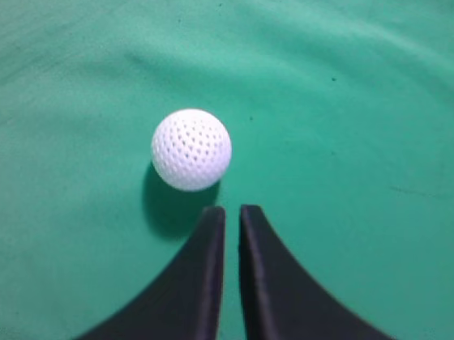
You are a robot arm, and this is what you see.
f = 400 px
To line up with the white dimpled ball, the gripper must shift left.
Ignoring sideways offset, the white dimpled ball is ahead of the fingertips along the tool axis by 6.9 cm.
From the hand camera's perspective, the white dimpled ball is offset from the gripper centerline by 0.3 cm up.
